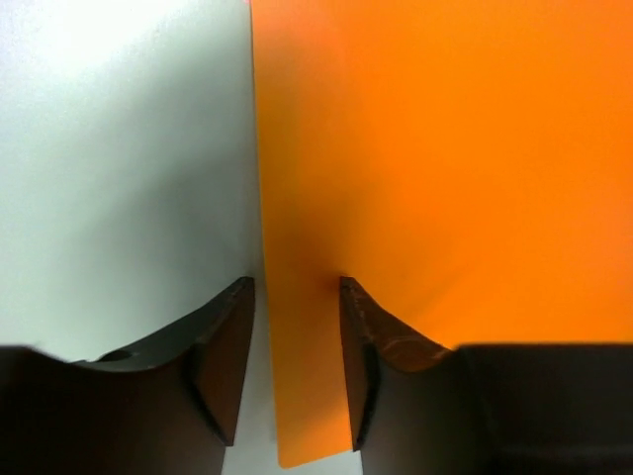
The spot at pixel column 565, row 53 is how far from the camera? Answer in centimeters. Roughly 14.7cm.
What's the depth to the spot at pixel column 242, row 51? Answer in centimeters. I'd say 11.8cm.
From where this photo was taken, how far away is the spot at pixel column 503, row 350? Answer in centimeters. 4.0cm from the camera.
checking depth order, the spot at pixel column 222, row 315 or the spot at pixel column 349, row 166 nearer the camera? The nearer one is the spot at pixel column 222, row 315.
Give me the range from the camera to the spot at pixel column 83, row 241. Answer in centimeters. Approximately 12.5cm.
Depth of the spot at pixel column 81, row 457 from the viewer? Answer in centimeters. Somewhere near 5.0cm.
